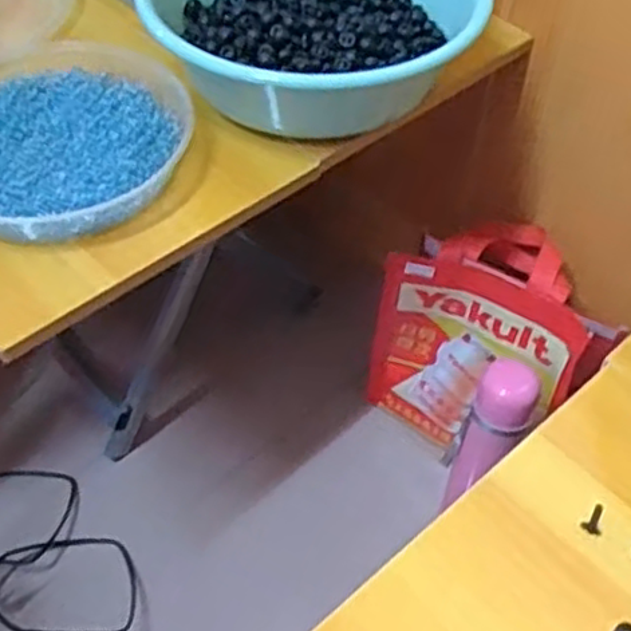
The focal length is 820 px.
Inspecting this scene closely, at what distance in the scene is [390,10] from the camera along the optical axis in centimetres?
73.5

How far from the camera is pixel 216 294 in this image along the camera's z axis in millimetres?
1085

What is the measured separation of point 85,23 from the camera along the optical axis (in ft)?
2.53

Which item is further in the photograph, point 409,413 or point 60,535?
point 409,413

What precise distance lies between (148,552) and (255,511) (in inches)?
5.20

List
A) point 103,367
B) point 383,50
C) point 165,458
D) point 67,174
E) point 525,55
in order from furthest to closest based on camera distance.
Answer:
point 165,458, point 103,367, point 525,55, point 383,50, point 67,174

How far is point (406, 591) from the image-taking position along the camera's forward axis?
1.488ft

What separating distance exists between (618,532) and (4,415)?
2.475ft

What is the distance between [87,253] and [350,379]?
1.760 feet

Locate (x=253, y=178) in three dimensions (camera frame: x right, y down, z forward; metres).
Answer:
(-0.051, -0.112, 0.671)

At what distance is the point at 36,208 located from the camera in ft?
1.97

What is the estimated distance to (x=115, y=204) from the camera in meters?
0.60

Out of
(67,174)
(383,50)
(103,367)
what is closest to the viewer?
(67,174)

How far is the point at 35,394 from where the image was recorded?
1015 millimetres

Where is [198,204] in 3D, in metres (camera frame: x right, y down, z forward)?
(-0.093, -0.089, 0.654)

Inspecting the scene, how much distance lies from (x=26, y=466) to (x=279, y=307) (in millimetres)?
372

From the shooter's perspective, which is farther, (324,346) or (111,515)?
(324,346)

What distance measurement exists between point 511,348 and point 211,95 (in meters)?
0.42

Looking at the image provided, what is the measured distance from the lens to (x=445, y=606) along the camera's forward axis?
0.45 m

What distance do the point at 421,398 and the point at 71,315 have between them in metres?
0.54

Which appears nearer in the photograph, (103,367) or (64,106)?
(64,106)

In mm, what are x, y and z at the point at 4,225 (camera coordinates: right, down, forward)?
(-225, -65, 595)

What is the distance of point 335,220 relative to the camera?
1066mm
